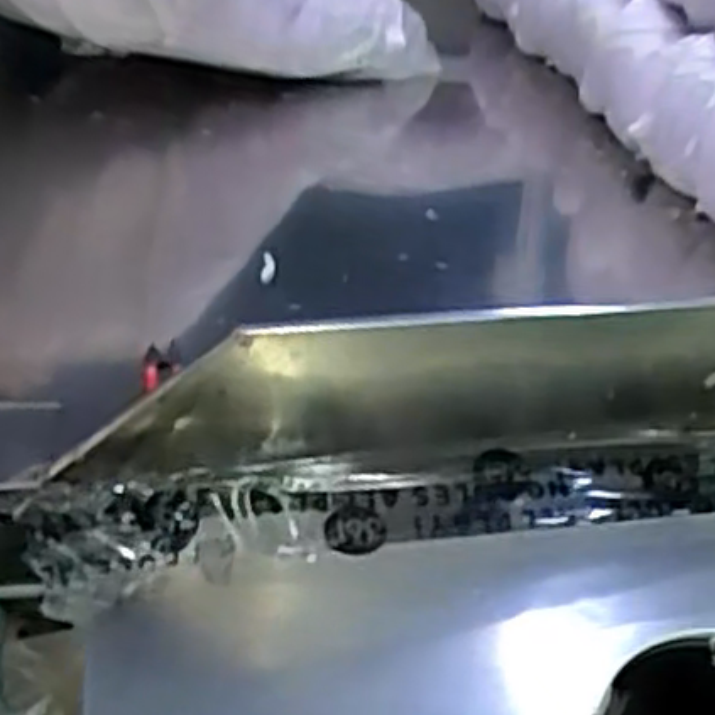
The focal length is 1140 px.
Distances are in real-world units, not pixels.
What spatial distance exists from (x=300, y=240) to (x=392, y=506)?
0.584 m

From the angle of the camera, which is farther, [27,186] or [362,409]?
[27,186]

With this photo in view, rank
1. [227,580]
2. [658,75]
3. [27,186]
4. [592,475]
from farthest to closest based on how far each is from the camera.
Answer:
[27,186], [658,75], [592,475], [227,580]

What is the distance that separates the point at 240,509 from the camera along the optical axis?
0.634 metres

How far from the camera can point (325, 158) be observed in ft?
4.280

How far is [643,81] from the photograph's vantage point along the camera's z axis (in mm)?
1150

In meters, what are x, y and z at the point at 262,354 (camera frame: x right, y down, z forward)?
(-0.049, -0.002, 0.601)

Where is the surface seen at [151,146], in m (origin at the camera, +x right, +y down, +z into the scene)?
(-0.203, -0.210, 1.167)

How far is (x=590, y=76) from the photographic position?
125.9cm

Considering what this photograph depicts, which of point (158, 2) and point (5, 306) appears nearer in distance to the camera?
point (158, 2)

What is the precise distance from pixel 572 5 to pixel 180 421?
890 millimetres

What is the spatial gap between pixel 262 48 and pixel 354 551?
79.5 cm

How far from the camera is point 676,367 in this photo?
0.671 m

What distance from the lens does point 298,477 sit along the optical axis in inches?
25.91

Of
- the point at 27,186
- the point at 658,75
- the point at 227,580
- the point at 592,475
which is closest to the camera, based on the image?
the point at 227,580

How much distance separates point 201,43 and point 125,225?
0.198 m

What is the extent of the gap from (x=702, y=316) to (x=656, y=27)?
1.914ft

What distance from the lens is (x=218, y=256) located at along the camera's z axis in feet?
3.758

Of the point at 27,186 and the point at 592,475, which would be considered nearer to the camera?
the point at 592,475

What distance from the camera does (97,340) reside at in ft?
4.076

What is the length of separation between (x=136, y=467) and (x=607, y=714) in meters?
0.315

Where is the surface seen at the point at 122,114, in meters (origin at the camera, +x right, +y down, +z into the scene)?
(-0.233, -0.243, 1.175)

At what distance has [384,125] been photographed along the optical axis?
52.07 inches
